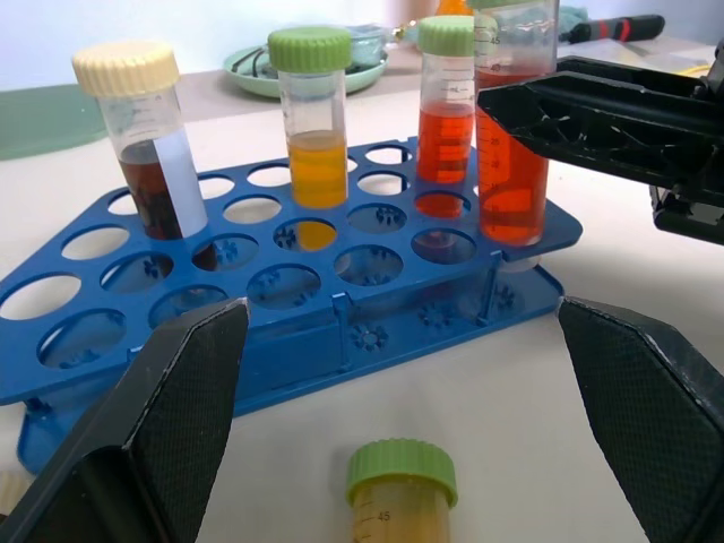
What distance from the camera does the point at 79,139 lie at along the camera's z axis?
38.7 cm

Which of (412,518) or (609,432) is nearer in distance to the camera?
(609,432)

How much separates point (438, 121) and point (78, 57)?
15.2 cm

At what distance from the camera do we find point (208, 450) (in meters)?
0.08

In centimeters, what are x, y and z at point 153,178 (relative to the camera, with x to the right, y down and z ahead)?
(-8.4, -3.9, 18.0)

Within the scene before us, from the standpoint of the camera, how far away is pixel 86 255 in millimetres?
211

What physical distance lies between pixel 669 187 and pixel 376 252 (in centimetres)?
10.7

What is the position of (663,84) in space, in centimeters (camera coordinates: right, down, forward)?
(11.0, -6.9, 16.2)

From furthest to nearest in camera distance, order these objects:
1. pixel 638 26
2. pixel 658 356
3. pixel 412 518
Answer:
pixel 638 26, pixel 412 518, pixel 658 356

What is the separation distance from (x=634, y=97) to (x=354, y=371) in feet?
0.44

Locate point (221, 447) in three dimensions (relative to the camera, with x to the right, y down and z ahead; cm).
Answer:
(-2.6, 3.2, 8.2)

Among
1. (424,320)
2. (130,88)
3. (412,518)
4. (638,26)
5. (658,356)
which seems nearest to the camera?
(658,356)

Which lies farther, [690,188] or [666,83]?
[666,83]

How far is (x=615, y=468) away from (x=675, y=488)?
16 mm

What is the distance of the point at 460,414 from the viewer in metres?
0.17

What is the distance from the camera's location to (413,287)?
175 millimetres

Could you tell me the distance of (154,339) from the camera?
74mm

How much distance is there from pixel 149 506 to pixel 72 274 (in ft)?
0.50

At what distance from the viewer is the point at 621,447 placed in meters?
0.08

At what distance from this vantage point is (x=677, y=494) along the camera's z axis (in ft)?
0.21

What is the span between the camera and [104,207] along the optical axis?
0.22 meters

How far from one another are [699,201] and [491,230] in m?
0.08

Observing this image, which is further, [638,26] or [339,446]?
[638,26]
